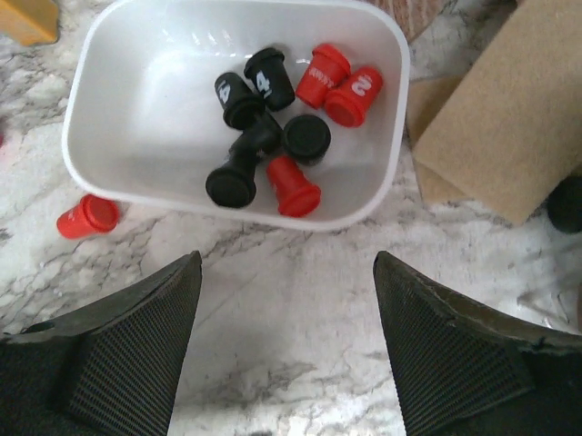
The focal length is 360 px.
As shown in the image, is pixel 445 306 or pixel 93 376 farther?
pixel 445 306

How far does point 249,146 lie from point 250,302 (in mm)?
126

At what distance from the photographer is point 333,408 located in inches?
10.86

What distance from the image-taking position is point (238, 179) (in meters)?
0.249

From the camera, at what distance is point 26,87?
355 mm

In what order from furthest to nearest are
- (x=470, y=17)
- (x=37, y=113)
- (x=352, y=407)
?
1. (x=37, y=113)
2. (x=470, y=17)
3. (x=352, y=407)

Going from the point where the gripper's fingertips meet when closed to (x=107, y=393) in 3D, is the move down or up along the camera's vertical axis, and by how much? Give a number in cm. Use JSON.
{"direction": "down", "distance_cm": 1.8}

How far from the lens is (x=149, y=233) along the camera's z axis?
12.43 inches

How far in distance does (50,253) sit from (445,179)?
1.147 ft

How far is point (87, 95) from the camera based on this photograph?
279 millimetres

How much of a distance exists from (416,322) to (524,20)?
232mm

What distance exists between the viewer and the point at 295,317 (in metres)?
0.288

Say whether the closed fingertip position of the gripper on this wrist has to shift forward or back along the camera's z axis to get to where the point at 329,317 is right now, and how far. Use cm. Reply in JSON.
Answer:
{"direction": "forward", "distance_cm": 13.6}

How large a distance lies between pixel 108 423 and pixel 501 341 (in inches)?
3.19

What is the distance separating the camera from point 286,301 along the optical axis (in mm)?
291

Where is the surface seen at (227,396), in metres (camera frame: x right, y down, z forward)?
(-0.053, 0.144, 0.289)

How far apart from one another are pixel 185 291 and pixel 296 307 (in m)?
0.176

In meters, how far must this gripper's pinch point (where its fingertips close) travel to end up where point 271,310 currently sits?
0.154

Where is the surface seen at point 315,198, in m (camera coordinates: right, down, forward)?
(0.017, -0.016, 0.274)

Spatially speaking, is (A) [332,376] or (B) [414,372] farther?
(A) [332,376]

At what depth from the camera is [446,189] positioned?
0.901 ft

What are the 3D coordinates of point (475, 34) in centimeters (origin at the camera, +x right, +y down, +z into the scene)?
(15.2, -15.5, 29.5)

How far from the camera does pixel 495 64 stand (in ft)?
0.777

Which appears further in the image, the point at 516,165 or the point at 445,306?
the point at 516,165

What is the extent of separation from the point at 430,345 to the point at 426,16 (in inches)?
11.16

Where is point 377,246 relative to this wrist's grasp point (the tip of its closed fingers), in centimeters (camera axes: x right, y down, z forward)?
(7.4, 0.3, 13.7)

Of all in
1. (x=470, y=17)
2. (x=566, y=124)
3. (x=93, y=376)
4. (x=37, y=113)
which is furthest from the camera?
(x=37, y=113)
